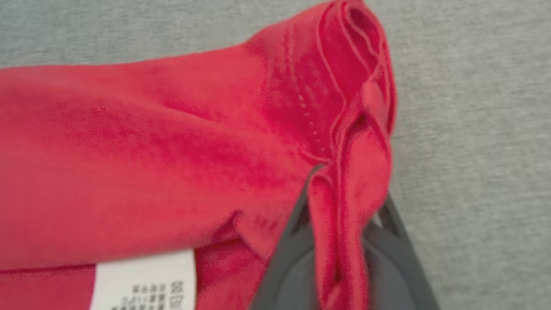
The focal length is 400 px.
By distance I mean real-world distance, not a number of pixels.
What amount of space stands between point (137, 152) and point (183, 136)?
1.4 centimetres

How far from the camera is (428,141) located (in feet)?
0.389

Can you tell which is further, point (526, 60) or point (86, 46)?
point (86, 46)

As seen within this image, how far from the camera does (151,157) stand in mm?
118

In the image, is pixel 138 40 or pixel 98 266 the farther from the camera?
pixel 138 40

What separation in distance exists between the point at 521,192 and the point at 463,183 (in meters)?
0.017

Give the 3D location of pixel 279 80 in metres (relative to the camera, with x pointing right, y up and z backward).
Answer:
(0.002, 0.022, -0.117)

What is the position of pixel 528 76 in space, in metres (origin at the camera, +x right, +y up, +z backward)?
(0.088, 0.028, -0.124)

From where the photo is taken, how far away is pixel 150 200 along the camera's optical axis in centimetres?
11.0

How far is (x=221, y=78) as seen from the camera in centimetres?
12.8

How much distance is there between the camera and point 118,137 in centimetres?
12.2

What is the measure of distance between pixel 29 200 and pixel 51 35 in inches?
3.31

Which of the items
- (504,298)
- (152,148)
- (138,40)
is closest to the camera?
(504,298)

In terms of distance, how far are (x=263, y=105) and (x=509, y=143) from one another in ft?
0.256

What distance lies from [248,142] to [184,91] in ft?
0.101

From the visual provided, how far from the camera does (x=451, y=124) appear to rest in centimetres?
12.0

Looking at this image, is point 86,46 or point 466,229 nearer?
point 466,229

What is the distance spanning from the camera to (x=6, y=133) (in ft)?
0.432

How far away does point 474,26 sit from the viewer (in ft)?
0.451

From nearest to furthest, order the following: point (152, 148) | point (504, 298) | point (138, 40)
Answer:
point (504, 298) < point (152, 148) < point (138, 40)

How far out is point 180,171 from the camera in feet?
0.376

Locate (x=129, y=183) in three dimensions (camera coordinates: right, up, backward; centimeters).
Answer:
(-3.9, -0.8, -11.5)

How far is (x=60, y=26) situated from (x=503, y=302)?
187 millimetres
